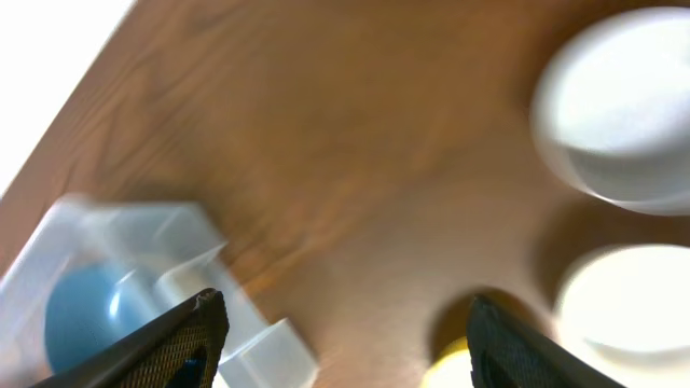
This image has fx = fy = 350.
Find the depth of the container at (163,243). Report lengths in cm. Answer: Close to 34.0 cm.
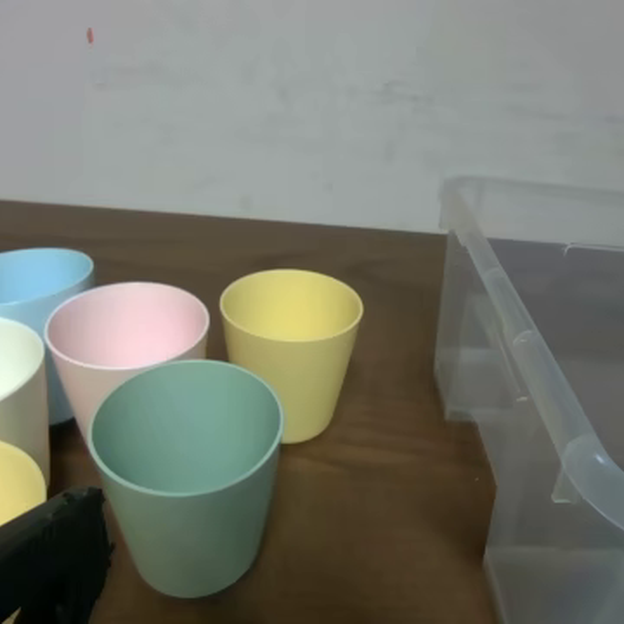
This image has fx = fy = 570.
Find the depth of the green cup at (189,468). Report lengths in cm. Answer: Close to 27.8 cm.
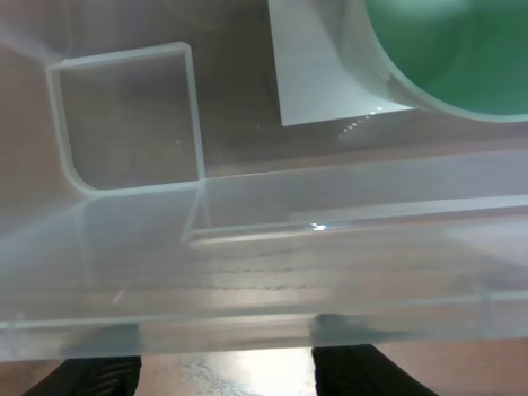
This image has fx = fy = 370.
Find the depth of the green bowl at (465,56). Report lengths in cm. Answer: Close to 16.7 cm.
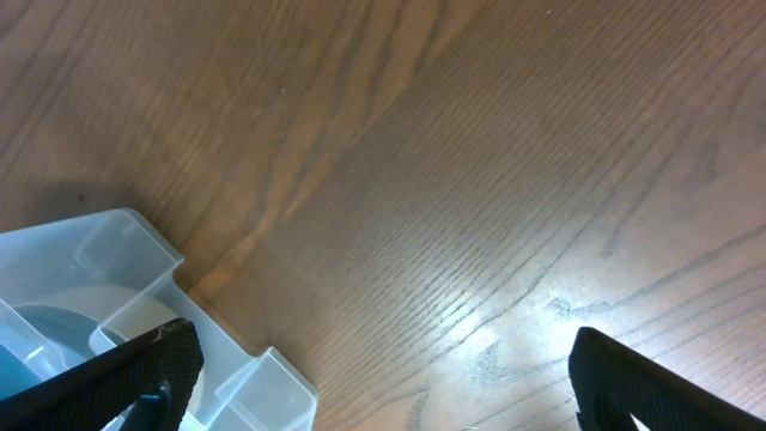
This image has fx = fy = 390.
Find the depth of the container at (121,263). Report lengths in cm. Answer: Close to 31.8 cm.
